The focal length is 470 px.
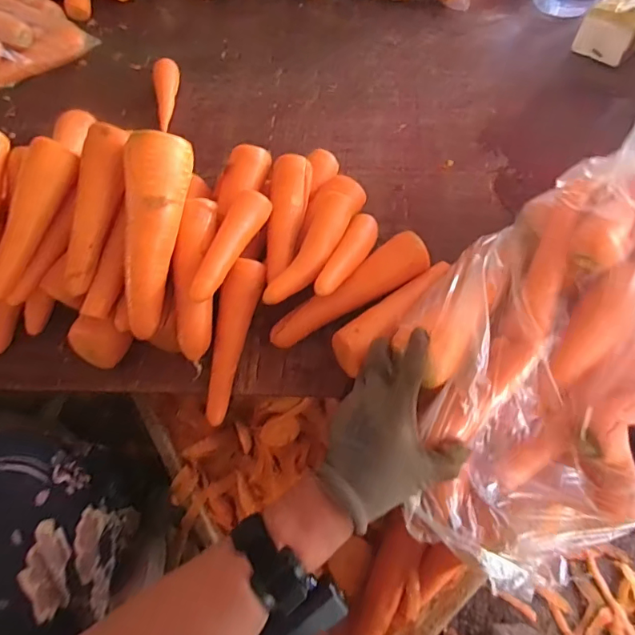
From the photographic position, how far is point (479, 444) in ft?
1.456

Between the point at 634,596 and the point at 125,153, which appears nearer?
the point at 125,153

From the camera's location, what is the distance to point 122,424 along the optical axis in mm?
942

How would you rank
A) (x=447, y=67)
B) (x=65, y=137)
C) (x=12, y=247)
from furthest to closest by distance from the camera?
(x=447, y=67) > (x=65, y=137) > (x=12, y=247)

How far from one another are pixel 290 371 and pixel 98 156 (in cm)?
31.1

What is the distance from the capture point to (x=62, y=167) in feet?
1.644

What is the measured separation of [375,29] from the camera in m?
0.824

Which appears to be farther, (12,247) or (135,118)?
(135,118)

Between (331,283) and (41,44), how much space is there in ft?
2.352

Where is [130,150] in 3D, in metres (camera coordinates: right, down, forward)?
(-0.187, -0.170, 0.463)

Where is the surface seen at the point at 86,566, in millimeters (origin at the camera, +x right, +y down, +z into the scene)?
(-200, 213, 443)

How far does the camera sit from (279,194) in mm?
553

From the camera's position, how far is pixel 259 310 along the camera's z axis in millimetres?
563

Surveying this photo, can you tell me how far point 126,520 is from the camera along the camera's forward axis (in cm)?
58.3

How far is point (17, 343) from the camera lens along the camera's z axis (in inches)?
22.47

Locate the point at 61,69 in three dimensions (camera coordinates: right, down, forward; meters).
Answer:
(-0.456, -0.445, 0.811)

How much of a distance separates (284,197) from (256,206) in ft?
0.121

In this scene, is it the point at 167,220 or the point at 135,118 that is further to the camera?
the point at 135,118

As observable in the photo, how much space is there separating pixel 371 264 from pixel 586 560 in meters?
0.584

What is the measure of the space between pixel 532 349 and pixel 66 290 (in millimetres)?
474

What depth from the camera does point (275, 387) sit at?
1.787ft

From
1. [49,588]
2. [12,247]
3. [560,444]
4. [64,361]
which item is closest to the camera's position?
[49,588]

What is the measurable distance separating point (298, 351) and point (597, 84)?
2.091 ft
